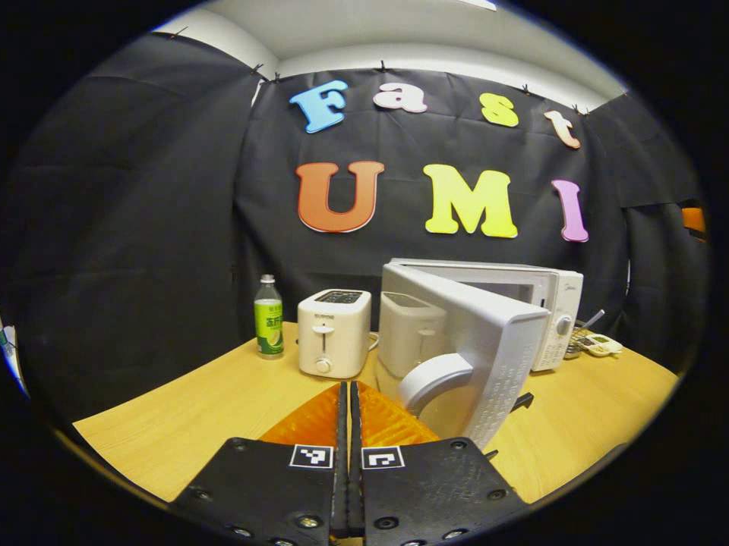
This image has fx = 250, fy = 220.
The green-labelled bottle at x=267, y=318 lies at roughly 47.2 centimetres from the camera.
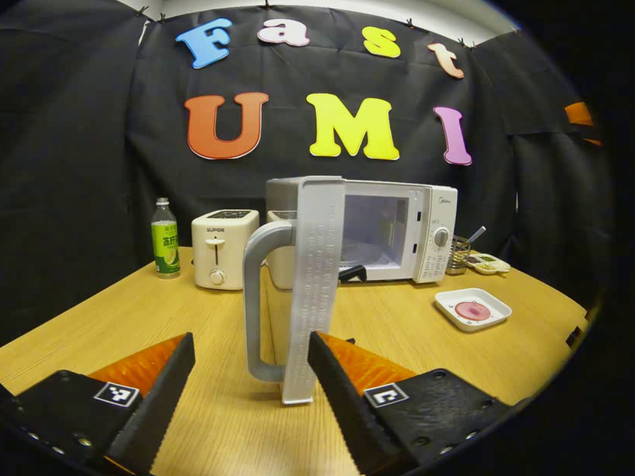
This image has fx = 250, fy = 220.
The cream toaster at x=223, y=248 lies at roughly 43.0 centimetres from the camera.
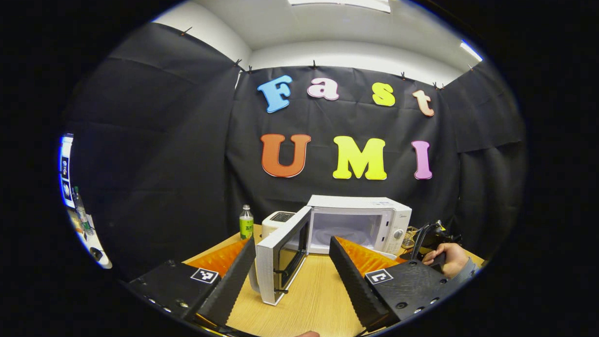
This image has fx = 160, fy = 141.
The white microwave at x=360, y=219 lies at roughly 64.8 centimetres from the camera.
